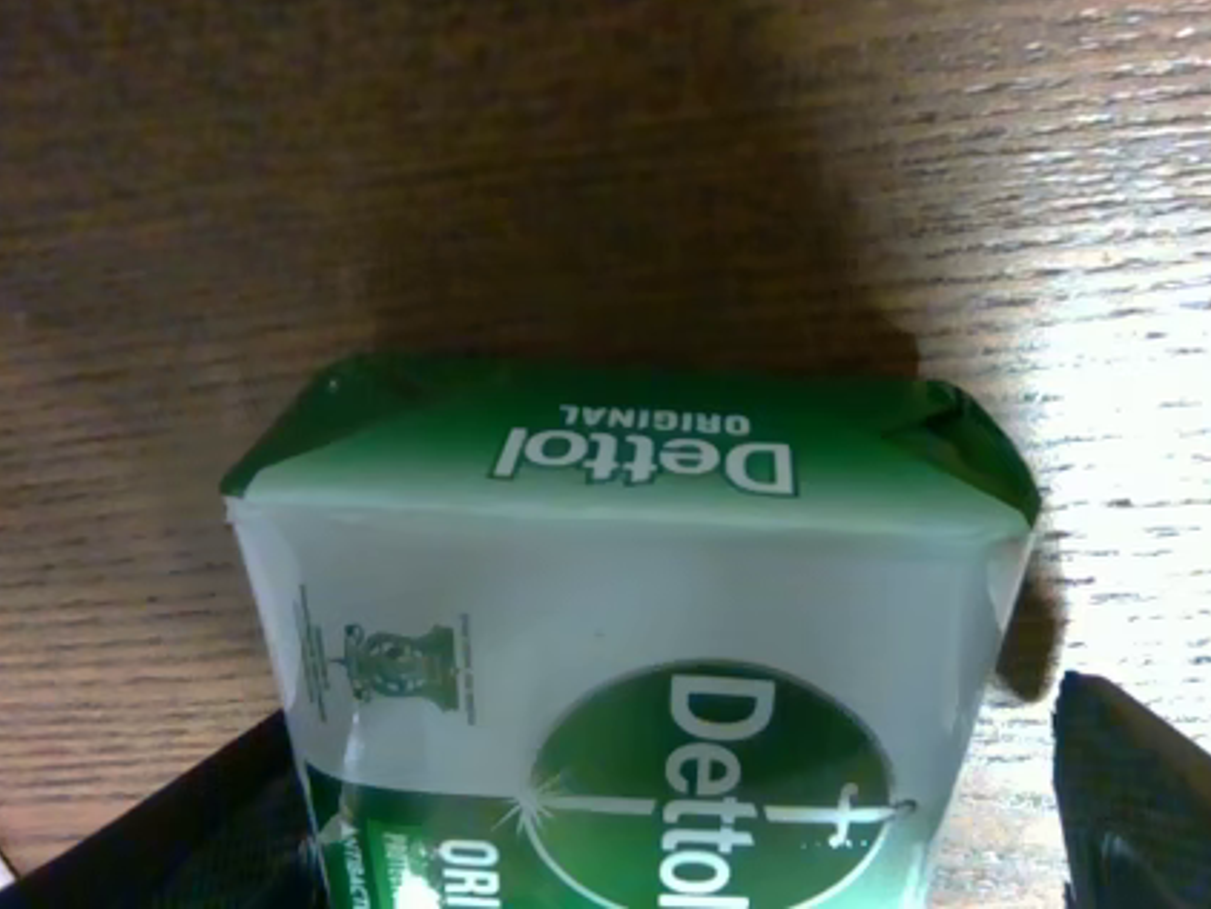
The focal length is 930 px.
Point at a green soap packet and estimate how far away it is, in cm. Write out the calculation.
Location: (635, 583)
Opposite edges: (265, 632), (1000, 632)
Size in pixels = 1000 − 265 = 735 px
Real size ≈ 5.0 cm
Depth = focal length × real size ÷ size in pixels = 930 × 5.0 ÷ 735 = 6.3 cm
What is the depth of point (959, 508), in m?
0.061
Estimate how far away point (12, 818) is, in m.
0.112
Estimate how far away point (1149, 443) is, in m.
0.088
